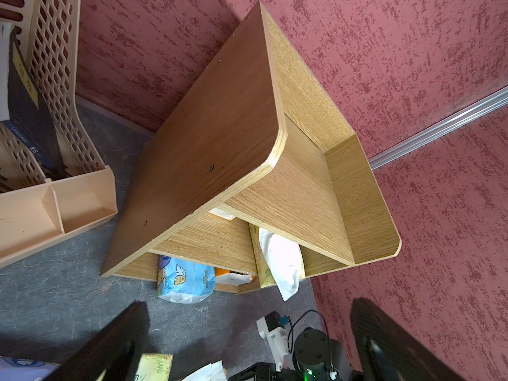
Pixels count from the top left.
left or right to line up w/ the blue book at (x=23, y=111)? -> left
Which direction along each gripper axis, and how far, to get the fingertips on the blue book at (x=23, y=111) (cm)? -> left by 28.9, up by 4.8, forward by 22.1
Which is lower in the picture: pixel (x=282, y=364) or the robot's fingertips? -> pixel (x=282, y=364)
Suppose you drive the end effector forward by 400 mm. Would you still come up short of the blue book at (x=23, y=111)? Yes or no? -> no
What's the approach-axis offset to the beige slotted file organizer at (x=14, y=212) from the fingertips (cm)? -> 19.3
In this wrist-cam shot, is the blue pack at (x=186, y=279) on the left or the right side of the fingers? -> left
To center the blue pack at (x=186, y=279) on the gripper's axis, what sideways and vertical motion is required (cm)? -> left by 12.5, down by 24.8
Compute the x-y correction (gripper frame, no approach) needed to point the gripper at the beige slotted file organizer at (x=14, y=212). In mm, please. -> left by 334, down by 75
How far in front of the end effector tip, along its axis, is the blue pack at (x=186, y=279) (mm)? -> 235
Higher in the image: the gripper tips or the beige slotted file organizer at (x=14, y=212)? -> the beige slotted file organizer at (x=14, y=212)
